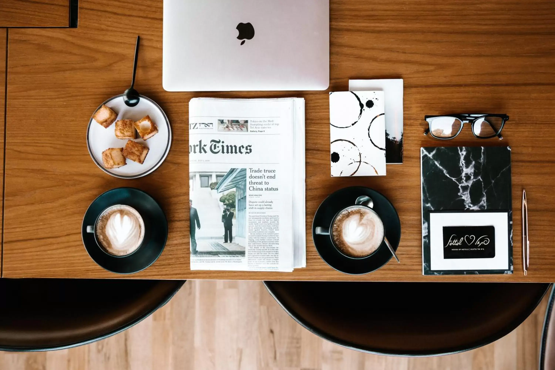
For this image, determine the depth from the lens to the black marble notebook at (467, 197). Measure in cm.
72.6
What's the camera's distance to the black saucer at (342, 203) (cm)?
72.1
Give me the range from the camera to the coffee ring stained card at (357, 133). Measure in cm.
73.1
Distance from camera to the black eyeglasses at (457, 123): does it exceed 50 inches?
Nope
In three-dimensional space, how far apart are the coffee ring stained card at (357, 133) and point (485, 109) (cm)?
22.8
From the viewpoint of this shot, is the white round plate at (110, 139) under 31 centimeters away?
Nope
